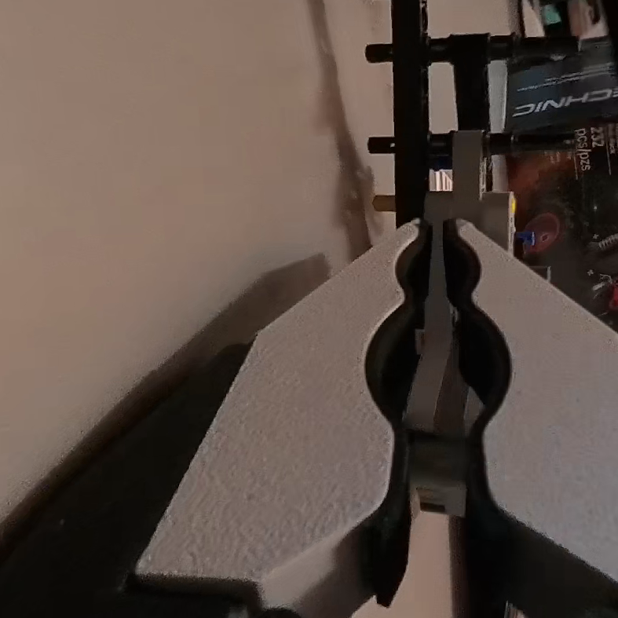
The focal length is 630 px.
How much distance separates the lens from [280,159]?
14.2 cm

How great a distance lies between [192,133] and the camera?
0.12 m

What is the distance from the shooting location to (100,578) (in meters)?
0.07

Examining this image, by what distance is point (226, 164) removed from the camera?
0.410 feet

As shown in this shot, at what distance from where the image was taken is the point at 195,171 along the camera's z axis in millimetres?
117

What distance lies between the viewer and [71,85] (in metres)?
0.10
